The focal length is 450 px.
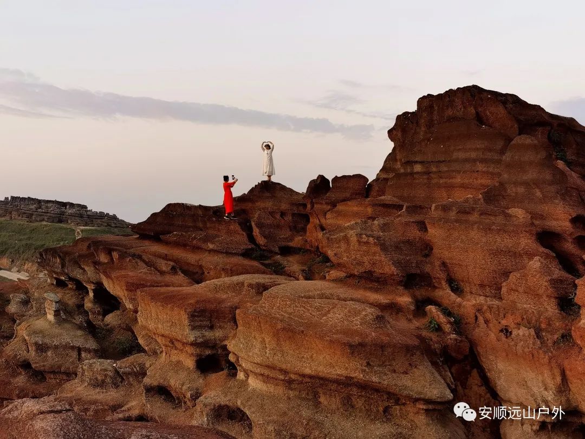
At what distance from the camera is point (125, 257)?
20.4 meters

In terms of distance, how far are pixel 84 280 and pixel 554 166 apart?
857 inches

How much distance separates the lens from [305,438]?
35.7 feet

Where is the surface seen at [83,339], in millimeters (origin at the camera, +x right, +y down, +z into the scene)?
(-8964, 5150, 19188)

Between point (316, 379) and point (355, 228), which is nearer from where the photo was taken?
point (316, 379)

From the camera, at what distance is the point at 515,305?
12.6 metres

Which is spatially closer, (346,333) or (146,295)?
(346,333)

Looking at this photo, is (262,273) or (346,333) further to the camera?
(262,273)

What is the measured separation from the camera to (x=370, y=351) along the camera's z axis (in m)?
11.1

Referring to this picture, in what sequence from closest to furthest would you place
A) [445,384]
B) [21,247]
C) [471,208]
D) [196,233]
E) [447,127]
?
[445,384] < [471,208] < [447,127] < [196,233] < [21,247]

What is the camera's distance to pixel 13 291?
96.2 feet

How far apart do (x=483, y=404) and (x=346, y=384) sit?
4.09 metres

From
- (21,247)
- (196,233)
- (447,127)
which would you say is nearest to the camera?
(447,127)

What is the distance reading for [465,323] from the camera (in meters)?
13.3

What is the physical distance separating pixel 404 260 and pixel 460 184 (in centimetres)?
429

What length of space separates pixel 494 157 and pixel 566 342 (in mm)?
7381

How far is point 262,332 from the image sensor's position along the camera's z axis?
1255cm

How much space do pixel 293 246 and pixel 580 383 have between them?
44.4 ft

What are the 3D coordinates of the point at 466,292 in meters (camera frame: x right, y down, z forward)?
(5.46, 2.29, 14.05)

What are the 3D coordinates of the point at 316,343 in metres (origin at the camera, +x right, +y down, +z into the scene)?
(0.61, 3.23, 11.62)

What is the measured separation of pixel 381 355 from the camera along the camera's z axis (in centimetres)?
1117

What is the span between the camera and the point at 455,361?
12.8 m

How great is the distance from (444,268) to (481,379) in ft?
11.7
